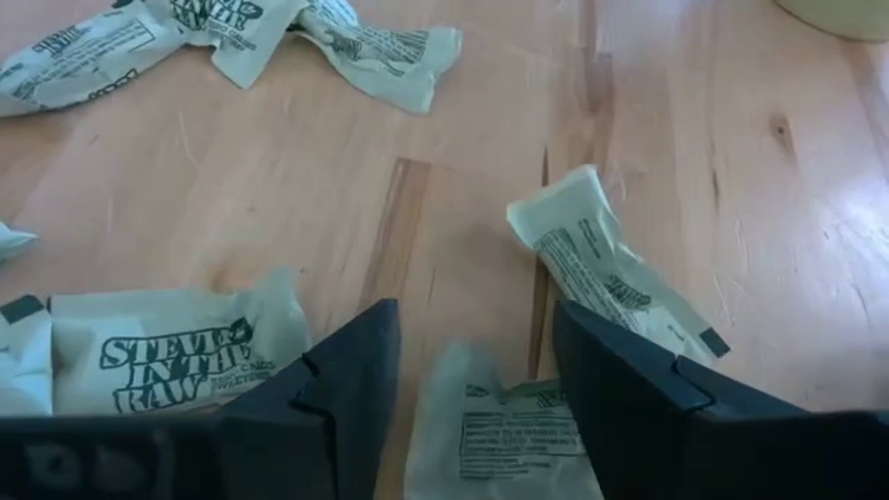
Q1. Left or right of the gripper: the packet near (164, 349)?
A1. My answer: left.

